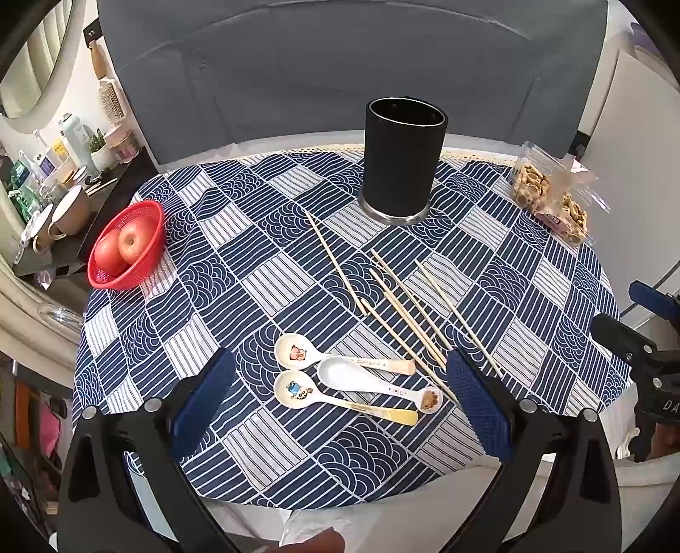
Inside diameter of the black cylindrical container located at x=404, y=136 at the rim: 9.7 cm
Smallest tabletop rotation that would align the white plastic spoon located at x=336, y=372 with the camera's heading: 69 deg
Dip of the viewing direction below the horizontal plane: 59 deg
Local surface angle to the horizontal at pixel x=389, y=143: 90 deg
